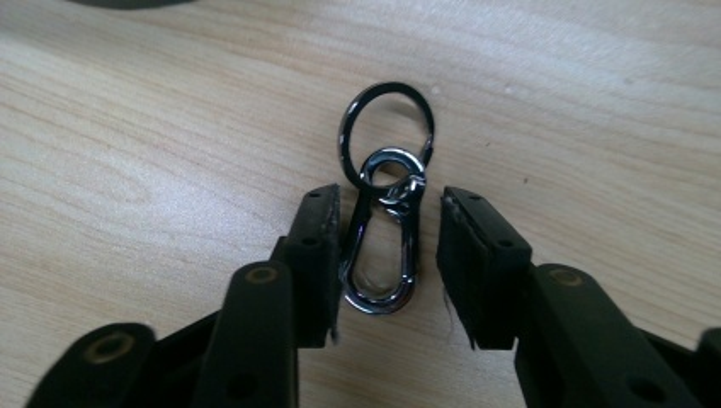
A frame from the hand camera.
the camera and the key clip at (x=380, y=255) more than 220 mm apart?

No

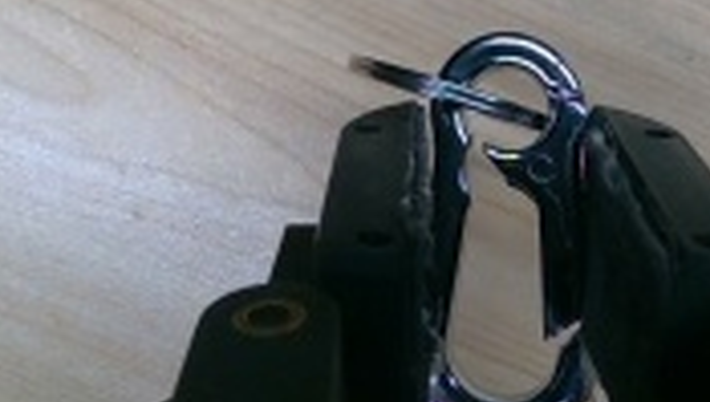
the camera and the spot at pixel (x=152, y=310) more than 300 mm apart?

No

